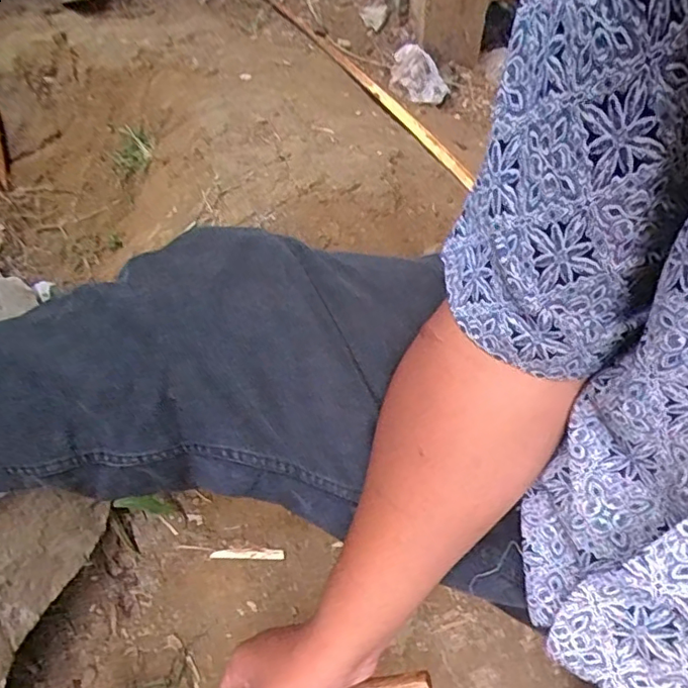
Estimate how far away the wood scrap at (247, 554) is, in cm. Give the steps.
Opposite edges: (210, 553), (285, 555)
Physical size ≈ 7.7 cm
Size in the image = √((285 - 210)² + (555 - 553)²) = 75 px
Focal length ≈ 580 px
Depth = focal length × physical size / size in the image = 580 × 7.7 / 75 = 59.5 cm
